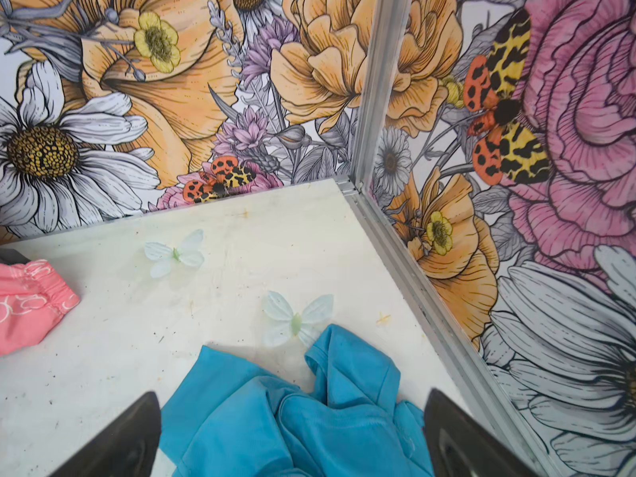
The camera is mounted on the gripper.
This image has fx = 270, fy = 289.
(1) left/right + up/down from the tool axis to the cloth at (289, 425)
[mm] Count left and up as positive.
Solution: (0, -170)
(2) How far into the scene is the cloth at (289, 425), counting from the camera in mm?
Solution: 260
